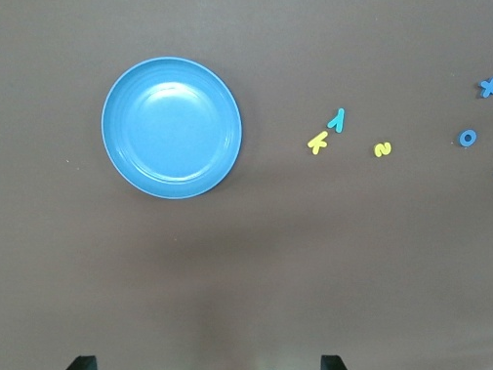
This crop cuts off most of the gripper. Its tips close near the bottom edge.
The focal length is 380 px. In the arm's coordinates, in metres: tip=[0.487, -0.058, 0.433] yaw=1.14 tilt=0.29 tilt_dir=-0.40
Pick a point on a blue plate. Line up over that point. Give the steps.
Blue plate: pixel (171, 128)
Spot straight below the gripper: (223, 157)
Error right in the image ≈ -0.074 m
Error up in the image ≈ 0.044 m
Image right, in the arm's axes = (cos(yaw), sin(yaw)) = (cos(1.14), sin(1.14)) = (0.418, 0.909)
Image up, in the arm's axes = (-sin(yaw), cos(yaw)) = (-0.909, 0.418)
Move = error right · image right + error up · image up = -0.074 · (0.418, 0.909) + 0.044 · (-0.909, 0.418) = (-0.071, -0.049) m
Goal = tip + move = (0.487, -0.058) + (-0.071, -0.049) = (0.416, -0.107) m
Length of the move = √((-0.071)² + (-0.049)²) = 0.086 m
Already lined up (within 0.02 m)? 0.086 ≥ 0.02, so no
